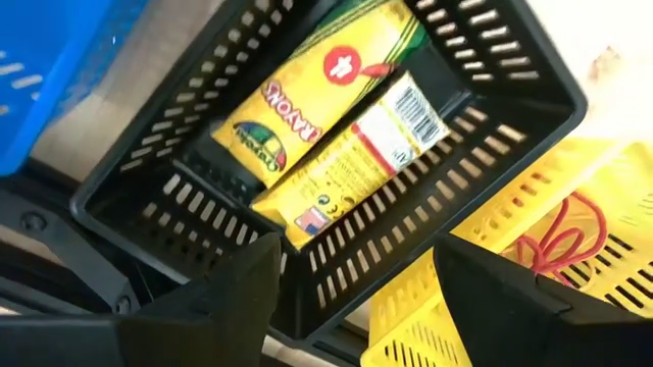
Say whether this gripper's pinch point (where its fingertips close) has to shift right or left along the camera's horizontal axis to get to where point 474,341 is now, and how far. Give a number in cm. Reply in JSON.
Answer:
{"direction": "right", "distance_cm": 2.7}

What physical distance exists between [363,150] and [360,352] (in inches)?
5.65

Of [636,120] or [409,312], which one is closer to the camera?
[409,312]

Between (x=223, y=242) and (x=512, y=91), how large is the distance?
13.9cm

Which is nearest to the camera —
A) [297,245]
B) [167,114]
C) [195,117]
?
[167,114]

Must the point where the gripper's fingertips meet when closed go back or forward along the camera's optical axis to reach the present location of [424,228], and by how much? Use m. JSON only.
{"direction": "forward", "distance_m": 0.025}

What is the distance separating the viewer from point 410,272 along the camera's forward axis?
0.16 metres

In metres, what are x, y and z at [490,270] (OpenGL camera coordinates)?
(0.038, -0.020, -0.077)

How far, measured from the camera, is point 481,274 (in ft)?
0.26

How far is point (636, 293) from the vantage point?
174mm

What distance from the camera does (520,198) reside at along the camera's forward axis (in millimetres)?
139

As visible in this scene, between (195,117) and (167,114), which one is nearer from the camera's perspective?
(167,114)

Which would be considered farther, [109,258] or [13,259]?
[13,259]

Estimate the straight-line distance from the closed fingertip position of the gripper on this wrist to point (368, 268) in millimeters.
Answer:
38

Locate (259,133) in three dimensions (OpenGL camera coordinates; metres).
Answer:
(-0.028, 0.022, -0.135)

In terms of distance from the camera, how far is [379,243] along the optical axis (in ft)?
0.48

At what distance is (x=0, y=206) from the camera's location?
134 mm

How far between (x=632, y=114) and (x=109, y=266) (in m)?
0.26

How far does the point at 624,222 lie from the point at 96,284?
10.42 inches

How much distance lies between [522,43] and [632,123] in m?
0.12

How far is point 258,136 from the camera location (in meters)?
0.14

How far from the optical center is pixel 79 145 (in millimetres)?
152

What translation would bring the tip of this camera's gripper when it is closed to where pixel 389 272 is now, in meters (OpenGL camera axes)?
(0.014, -0.016, -0.026)

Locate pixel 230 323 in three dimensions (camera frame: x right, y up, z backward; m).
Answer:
(-0.020, -0.027, -0.065)

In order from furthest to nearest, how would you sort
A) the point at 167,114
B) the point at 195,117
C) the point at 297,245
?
the point at 297,245 → the point at 195,117 → the point at 167,114

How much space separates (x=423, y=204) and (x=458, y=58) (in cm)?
6.5

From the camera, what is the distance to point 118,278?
131mm
